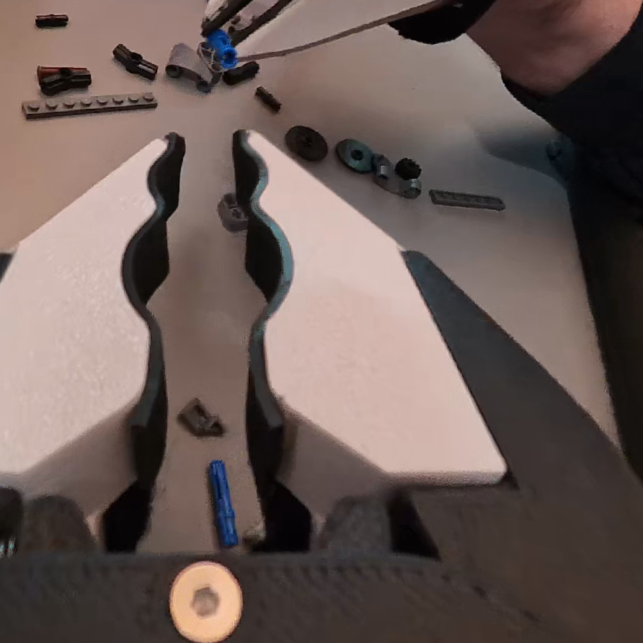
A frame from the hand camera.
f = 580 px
Would you say the blue pin at (218, 43) sits under 70 millimeters away from the camera? True or false? False.
Based on this photo, what's the distance between the blue pin at (218, 43) and pixel (318, 112) in mm? 191 millimeters.
Compare the depth of pixel (508, 526) and pixel (251, 508); which is closer to the camera? Pixel (508, 526).
Estimate the camera's range to pixel (318, 112). Give it in mm. 320 millimeters.
